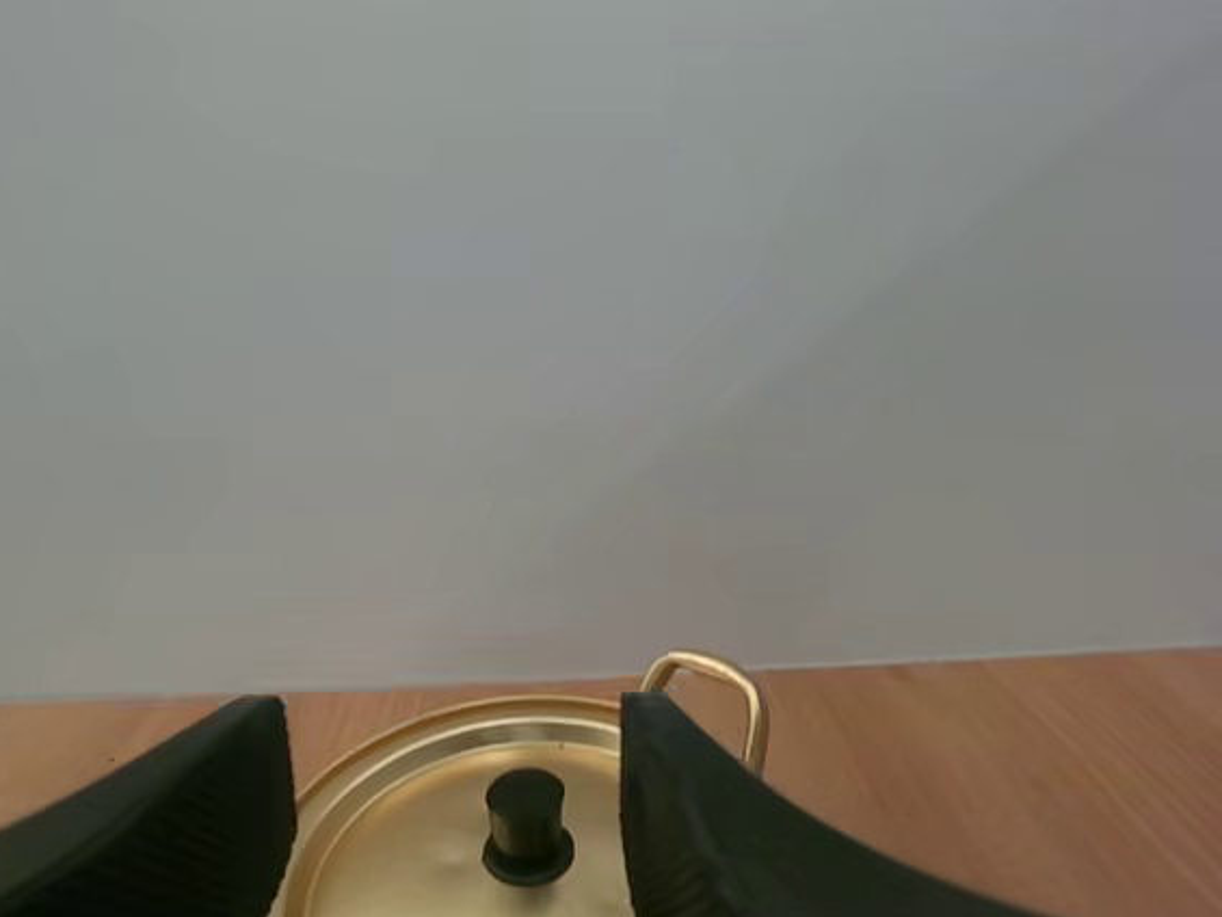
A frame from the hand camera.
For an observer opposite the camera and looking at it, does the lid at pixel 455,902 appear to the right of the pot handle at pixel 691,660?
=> yes
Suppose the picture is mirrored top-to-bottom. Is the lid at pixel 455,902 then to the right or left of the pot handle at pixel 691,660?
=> left
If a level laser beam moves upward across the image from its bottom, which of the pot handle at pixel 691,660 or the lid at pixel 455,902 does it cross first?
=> the lid
